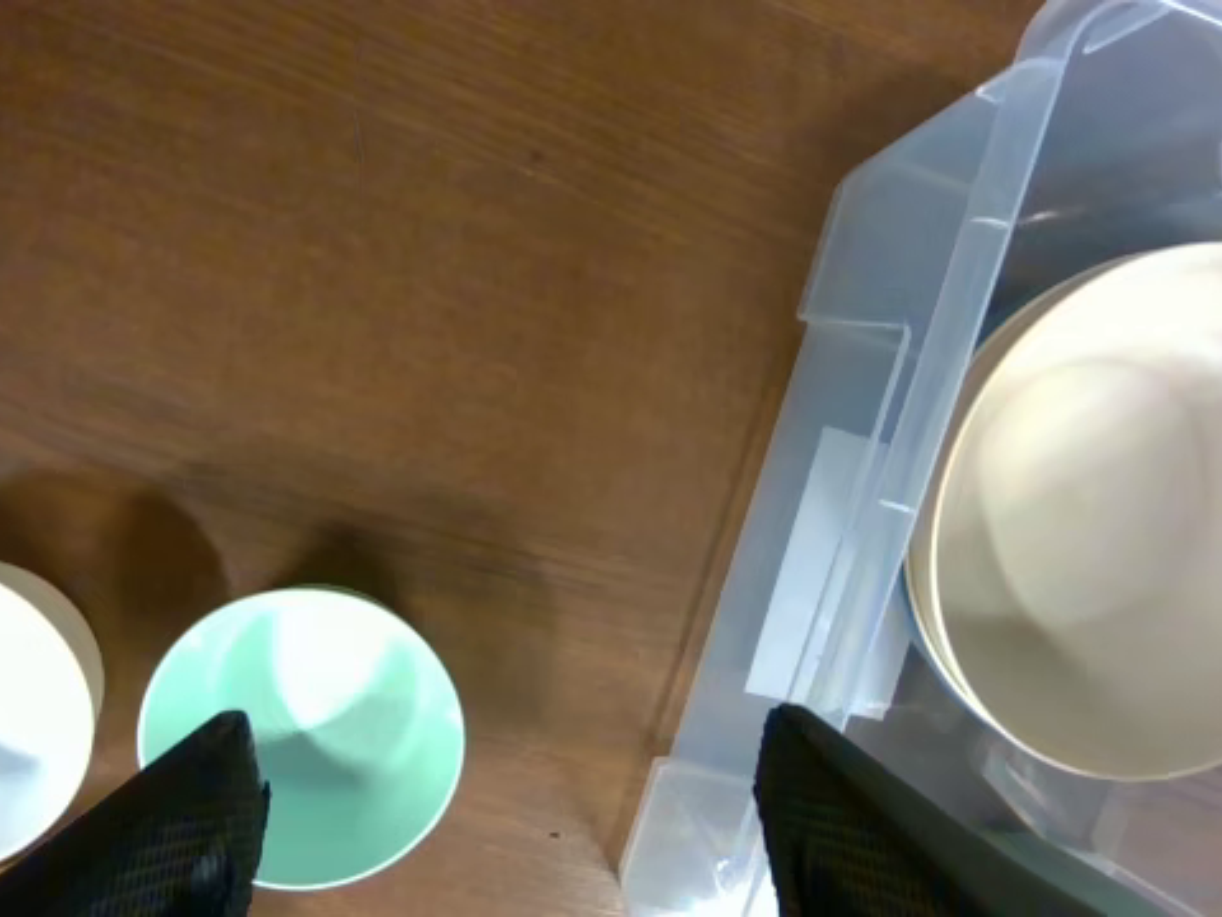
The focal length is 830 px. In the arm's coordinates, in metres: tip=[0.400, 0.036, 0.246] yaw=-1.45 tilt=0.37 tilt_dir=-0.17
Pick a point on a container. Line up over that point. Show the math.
Container: at (1141, 141)
Spot straight below the gripper: (448, 479)
Error right in the image ≈ 0.235 m
Error up in the image ≈ 0.126 m
Image right, in the arm's axes = (cos(yaw), sin(yaw)) = (cos(-1.45), sin(-1.45)) = (0.121, -0.993)
Image up, in the arm's axes = (-sin(yaw), cos(yaw)) = (0.993, 0.121)
Move = error right × image right + error up × image up = 0.235 × (0.121, -0.993) + 0.126 × (0.993, 0.121) = (0.154, -0.218) m
New position = tip + move = (0.400, 0.036) + (0.154, -0.218) = (0.554, -0.182) m
Length of the move = √(0.154² + (-0.218)²) = 0.267 m
Lined up already (within 0.02 m)? 0.267 ≥ 0.02, so no
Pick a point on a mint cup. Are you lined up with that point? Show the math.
Mint cup: at (304, 658)
Spot straight below the gripper: (448, 479)
Error right in the image ≈ -0.062 m
Error up in the image ≈ -0.076 m
Image right, in the arm's axes = (cos(yaw), sin(yaw)) = (cos(-1.45), sin(-1.45)) = (0.121, -0.993)
Image up, in the arm's axes = (-sin(yaw), cos(yaw)) = (0.993, 0.121)
Move = error right × image right + error up × image up = -0.062 × (0.121, -0.993) + (-0.076) × (0.993, 0.121) = (-0.083, 0.052) m
New position = tip + move = (0.400, 0.036) + (-0.083, 0.052) = (0.317, 0.088) m
Length of the move = √((-0.083)² + 0.052²) = 0.098 m
Lined up (within 0.02 m)? 0.098 ≥ 0.02, so no
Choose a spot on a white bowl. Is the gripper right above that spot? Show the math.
White bowl: at (1123, 536)
Spot straight below the gripper: (448, 479)
Error right in the image ≈ 0.293 m
Error up in the image ≈ -0.024 m
Image right, in the arm's axes = (cos(yaw), sin(yaw)) = (cos(-1.45), sin(-1.45)) = (0.121, -0.993)
Image up, in the arm's axes = (-sin(yaw), cos(yaw)) = (0.993, 0.121)
Move = error right × image right + error up × image up = 0.293 × (0.121, -0.993) + (-0.024) × (0.993, 0.121) = (0.012, -0.294) m
New position = tip + move = (0.400, 0.036) + (0.012, -0.294) = (0.412, -0.258) m
Length of the move = √(0.012² + (-0.294)²) = 0.294 m
Lined up (within 0.02 m)? 0.294 ≥ 0.02, so no
